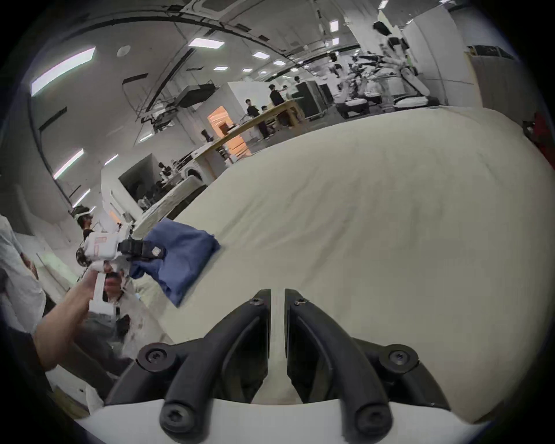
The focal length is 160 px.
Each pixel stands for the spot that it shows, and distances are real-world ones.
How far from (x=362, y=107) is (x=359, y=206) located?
3.595 m

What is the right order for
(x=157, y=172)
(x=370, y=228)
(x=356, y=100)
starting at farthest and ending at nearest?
(x=157, y=172) > (x=356, y=100) > (x=370, y=228)

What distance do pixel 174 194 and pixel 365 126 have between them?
6.178 feet

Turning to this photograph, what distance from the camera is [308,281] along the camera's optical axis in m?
0.196

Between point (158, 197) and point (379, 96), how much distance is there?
8228 millimetres

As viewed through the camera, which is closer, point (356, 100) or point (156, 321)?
point (156, 321)

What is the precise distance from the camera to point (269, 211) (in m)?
0.382

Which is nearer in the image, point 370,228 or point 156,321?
point 370,228

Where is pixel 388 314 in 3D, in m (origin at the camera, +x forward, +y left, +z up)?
(0.119, -0.108, -0.090)

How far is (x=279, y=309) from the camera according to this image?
183mm

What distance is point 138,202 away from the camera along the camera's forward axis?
4853 mm

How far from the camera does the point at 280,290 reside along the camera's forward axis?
0.204 m

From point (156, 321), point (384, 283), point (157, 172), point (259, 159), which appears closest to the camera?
point (384, 283)

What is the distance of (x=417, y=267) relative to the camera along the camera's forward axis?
0.440 ft

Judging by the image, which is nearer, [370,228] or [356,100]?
[370,228]

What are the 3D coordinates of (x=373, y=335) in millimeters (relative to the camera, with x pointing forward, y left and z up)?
(112, -90, -106)

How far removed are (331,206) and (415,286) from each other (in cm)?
19.5

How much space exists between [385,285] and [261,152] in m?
1.144

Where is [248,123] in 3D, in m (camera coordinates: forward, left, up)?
(1.682, 0.338, 1.154)

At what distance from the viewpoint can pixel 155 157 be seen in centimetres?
526.6

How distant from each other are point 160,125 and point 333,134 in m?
8.254

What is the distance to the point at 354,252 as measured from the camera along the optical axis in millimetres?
195

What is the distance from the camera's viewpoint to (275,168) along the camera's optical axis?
63.3 cm
